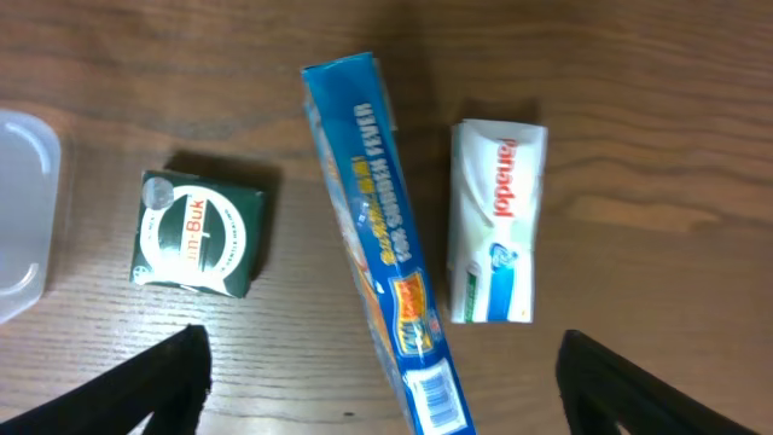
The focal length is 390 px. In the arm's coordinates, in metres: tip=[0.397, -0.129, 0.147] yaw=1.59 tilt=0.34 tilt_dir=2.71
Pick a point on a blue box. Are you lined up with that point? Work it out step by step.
Blue box: pixel (376, 230)
Where the gripper would land: (358, 281)
Offset right in the picture ~ 0.005 m
Offset up in the picture ~ 0.024 m
Picture right, in the arm's axes = (cos(yaw), sin(yaw)) = (cos(1.59), sin(1.59)) = (-0.019, 1.000)
Picture up, in the arm's axes = (-sin(yaw), cos(yaw)) = (-1.000, -0.019)
Move = offset right * picture right + offset up * picture up = 0.005 * (-0.019, 1.000) + 0.024 * (-1.000, -0.019) = (-0.024, 0.005) m
Goal = tip + move = (0.397, -0.129) + (-0.024, 0.005) = (0.373, -0.124) m
Length of the move = sqrt((-0.024)**2 + 0.005**2) = 0.025 m
Lined up (within 0.02 m)? 0.025 >= 0.02, so no
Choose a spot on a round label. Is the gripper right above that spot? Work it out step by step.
Round label: pixel (198, 236)
Where the gripper would land: (358, 281)
Offset right in the picture ~ -0.082 m
Offset up in the picture ~ 0.009 m
Picture right, in the arm's axes = (cos(yaw), sin(yaw)) = (cos(1.59), sin(1.59)) = (-0.019, 1.000)
Picture up, in the arm's axes = (-sin(yaw), cos(yaw)) = (-1.000, -0.019)
Move = offset right * picture right + offset up * picture up = -0.082 * (-0.019, 1.000) + 0.009 * (-1.000, -0.019) = (-0.007, -0.082) m
Goal = tip + move = (0.397, -0.129) + (-0.007, -0.082) = (0.390, -0.211) m
Length of the move = sqrt((-0.007)**2 + (-0.082)**2) = 0.082 m
Lined up (within 0.02 m)? 0.082 >= 0.02, so no
